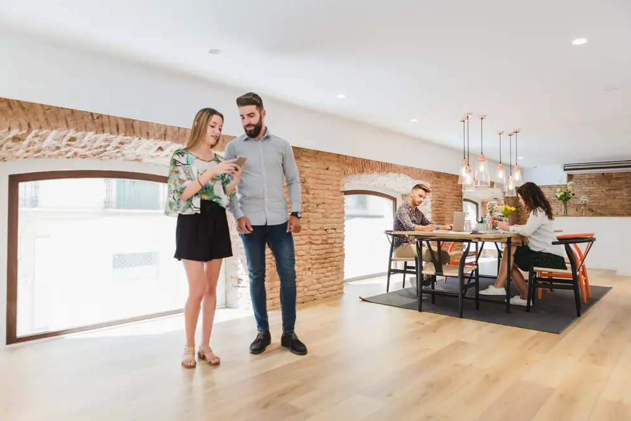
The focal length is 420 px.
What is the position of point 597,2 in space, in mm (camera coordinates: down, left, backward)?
(-1214, -1648, -2474)

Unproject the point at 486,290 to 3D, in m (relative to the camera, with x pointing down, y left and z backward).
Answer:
(0.85, -1.81, -4.50)

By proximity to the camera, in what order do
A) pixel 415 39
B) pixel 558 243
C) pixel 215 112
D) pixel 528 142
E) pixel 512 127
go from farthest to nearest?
pixel 528 142, pixel 512 127, pixel 558 243, pixel 415 39, pixel 215 112

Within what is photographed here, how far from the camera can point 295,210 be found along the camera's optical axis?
2.80m

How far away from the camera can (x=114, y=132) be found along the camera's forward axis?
330cm

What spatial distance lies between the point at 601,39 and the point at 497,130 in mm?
3188

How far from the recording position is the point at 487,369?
2523 mm

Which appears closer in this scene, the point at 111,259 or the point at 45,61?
the point at 45,61

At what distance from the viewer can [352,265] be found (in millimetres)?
6912

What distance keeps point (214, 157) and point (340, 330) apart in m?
1.76

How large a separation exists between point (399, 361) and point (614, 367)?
129cm

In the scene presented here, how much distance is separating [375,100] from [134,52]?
8.07 ft

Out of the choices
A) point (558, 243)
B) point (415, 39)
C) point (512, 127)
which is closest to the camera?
point (415, 39)

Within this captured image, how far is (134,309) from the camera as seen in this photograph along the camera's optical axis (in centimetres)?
416

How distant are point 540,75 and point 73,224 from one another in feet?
14.3

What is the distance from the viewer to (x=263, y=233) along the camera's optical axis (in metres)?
2.81

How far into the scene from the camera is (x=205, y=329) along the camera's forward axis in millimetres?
2629

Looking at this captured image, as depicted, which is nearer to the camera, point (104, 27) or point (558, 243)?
point (104, 27)

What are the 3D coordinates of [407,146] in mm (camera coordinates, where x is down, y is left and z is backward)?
(-1016, -1461, -6700)

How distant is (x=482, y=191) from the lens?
9561mm

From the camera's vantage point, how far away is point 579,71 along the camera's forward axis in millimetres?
3655

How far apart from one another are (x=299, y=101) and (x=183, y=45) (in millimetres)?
1709

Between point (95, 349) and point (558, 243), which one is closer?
point (95, 349)
